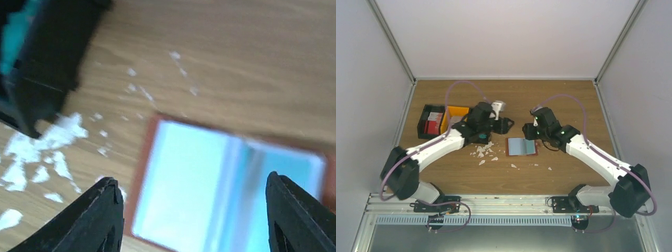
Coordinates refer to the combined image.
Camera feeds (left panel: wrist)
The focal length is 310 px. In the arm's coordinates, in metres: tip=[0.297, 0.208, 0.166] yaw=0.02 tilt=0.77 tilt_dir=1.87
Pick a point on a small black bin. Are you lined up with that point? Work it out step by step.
Small black bin: at (60, 55)
Spot straight below the gripper: (245, 181)
Error right in the image: about -0.158 m
Error up in the image: about 0.110 m
Image right, in the arm's axes = (cos(yaw), sin(yaw)) = (cos(0.02), sin(0.02)) = (1.000, 0.020)
Image up, in the arm's axes = (-sin(yaw), cos(yaw)) = (-0.020, 1.000)
Move = error right * image right + error up * image up = -0.158 * (1.000, 0.020) + 0.110 * (-0.020, 1.000) = (-0.160, 0.107) m
Target = tip + move = (0.297, 0.208) + (-0.160, 0.107) = (0.137, 0.315) m
Length of the move = sqrt((-0.160)^2 + 0.107^2) = 0.192 m
Lined up (within 0.02 m)? 0.192 >= 0.02, so no
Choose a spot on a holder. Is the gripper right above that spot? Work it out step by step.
Holder: at (55, 32)
Spot straight below the gripper: (245, 181)
Error right in the image: about -0.151 m
Error up in the image: about 0.125 m
Image right, in the arm's axes = (cos(yaw), sin(yaw)) = (cos(0.02), sin(0.02)) = (1.000, 0.020)
Image up, in the arm's axes = (-sin(yaw), cos(yaw)) = (-0.020, 1.000)
Move = error right * image right + error up * image up = -0.151 * (1.000, 0.020) + 0.125 * (-0.020, 1.000) = (-0.153, 0.122) m
Target = tip + move = (0.297, 0.208) + (-0.153, 0.122) = (0.144, 0.330) m
Length of the move = sqrt((-0.153)^2 + 0.122^2) = 0.196 m
Lined up (within 0.02 m)? 0.196 >= 0.02, so no
